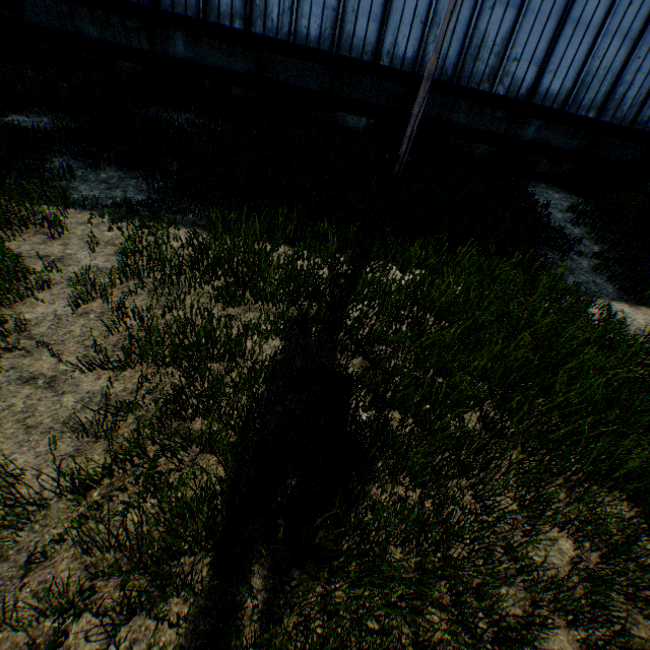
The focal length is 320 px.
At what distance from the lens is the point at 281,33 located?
10672mm

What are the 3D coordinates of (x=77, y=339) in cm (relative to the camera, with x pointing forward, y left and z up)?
(376, 286, -17)

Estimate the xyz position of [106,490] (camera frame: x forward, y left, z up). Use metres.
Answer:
(2.77, 1.87, -1.41)

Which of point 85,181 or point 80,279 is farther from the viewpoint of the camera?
point 85,181

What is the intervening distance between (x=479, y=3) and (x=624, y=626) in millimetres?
15106

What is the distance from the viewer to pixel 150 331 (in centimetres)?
346

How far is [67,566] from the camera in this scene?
239 cm

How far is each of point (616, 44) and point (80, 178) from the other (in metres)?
16.9

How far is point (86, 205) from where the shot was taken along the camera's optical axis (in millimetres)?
5727

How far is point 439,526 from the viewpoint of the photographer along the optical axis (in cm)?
307

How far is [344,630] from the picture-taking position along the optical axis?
2.16 m

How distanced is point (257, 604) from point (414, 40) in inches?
582

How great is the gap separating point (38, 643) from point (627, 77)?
1922 cm

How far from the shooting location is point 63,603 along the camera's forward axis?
212cm

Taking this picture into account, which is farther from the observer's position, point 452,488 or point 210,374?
point 210,374

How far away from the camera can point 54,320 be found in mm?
3891

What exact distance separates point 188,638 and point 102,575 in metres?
0.77

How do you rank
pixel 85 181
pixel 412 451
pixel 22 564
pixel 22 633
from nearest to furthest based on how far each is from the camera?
pixel 22 633 < pixel 22 564 < pixel 412 451 < pixel 85 181

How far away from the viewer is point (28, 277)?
3.99 m

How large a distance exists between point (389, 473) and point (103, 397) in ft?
9.89

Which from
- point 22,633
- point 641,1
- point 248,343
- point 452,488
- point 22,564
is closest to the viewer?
point 22,633

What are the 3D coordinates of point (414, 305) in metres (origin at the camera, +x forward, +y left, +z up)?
(5.30, -1.47, 0.32)

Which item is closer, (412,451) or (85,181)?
(412,451)
